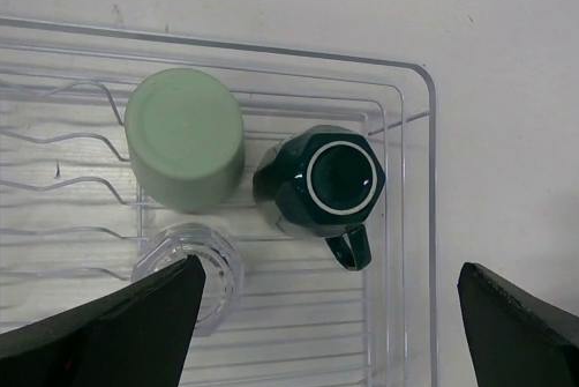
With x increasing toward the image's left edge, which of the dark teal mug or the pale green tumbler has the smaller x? the dark teal mug
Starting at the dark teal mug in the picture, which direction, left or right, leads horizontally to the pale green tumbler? left
